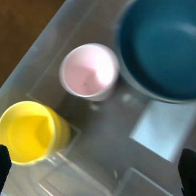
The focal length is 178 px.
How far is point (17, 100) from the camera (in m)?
0.359
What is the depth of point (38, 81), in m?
0.360
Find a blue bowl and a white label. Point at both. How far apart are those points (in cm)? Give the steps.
Blue bowl: pixel (183, 46), depth ≈ 29.2 cm
White label: pixel (165, 130), depth ≈ 29.7 cm
Difference across the image ≈ 14.4 cm
Depth difference = 29.7 - 29.2 = 0.5 cm
Straight-line distance = sqrt(difference across the image^2 + depth difference^2) = sqrt(14.4^2 + 0.5^2) = 14.4 cm
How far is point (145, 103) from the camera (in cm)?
31.2
